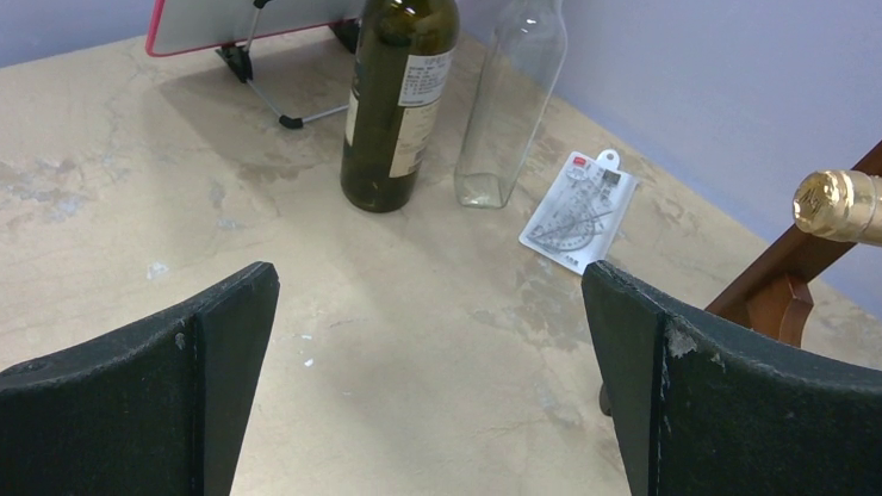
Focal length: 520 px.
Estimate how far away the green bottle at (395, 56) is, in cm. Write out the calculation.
Physical size ≈ 7.2 cm
Edges: (357, 44), (447, 73)
Size in the image = √((447 - 357)² + (73 - 44)²) = 95 px
Depth = focal length × physical size / size in the image = 520 × 7.2 / 95 = 39.4 cm
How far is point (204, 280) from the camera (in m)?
0.423
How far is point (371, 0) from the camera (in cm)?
37.3
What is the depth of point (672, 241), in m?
0.546
